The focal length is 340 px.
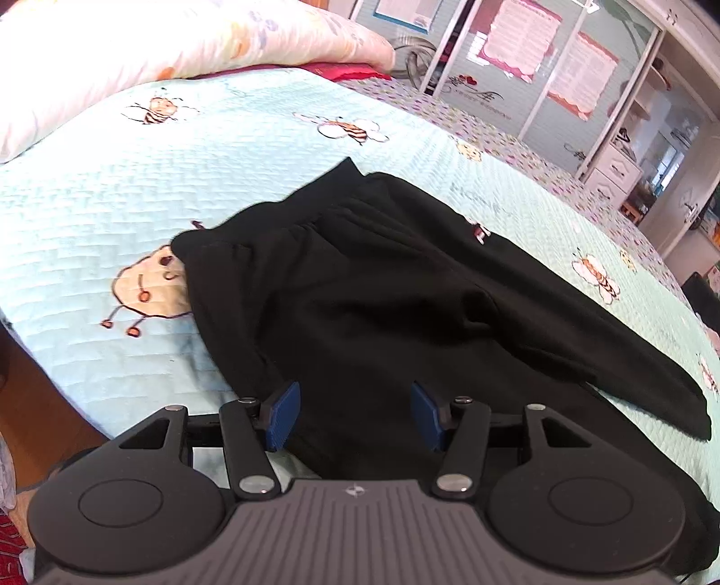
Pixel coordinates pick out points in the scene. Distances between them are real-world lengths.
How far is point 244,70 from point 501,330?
732mm

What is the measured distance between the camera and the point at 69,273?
19.1 cm

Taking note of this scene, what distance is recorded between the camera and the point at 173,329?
0.20 m

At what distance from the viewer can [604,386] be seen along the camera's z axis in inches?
11.43

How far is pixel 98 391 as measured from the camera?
0.15 meters

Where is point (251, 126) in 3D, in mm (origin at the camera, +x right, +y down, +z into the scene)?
(-153, -271, 434)

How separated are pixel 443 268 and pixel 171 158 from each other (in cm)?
33.4

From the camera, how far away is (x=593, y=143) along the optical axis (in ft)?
5.80

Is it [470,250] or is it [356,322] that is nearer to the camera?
[356,322]

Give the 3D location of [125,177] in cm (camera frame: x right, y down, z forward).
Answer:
(-24.8, -14.0, 28.2)

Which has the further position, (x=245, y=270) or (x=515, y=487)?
(x=245, y=270)

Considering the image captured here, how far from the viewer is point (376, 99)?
2.871ft

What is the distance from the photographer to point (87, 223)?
22.6 cm

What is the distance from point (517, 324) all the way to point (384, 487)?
0.837ft

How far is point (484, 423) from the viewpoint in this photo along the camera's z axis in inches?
3.36

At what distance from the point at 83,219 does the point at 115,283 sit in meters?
0.10

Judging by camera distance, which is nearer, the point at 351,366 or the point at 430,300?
the point at 351,366

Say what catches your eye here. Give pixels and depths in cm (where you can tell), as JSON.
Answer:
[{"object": "red cloth", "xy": [346, 69], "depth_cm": 100.3}, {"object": "wooden floor", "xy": [40, 413]}, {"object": "pale green quilted bedspread", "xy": [112, 189], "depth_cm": 26.4}]
